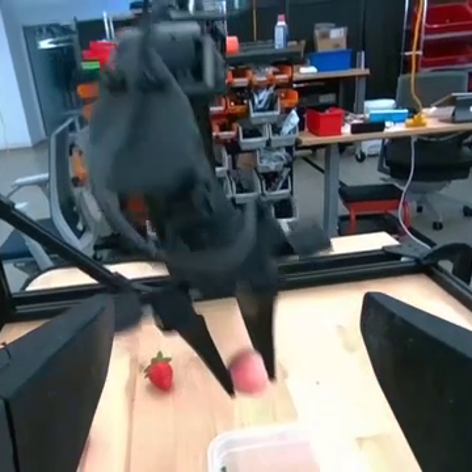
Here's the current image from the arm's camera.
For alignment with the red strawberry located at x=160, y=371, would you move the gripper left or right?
left

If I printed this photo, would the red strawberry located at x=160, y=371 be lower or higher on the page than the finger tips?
lower

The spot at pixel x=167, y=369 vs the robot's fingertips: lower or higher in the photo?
lower

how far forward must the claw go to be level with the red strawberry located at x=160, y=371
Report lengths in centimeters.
33.7

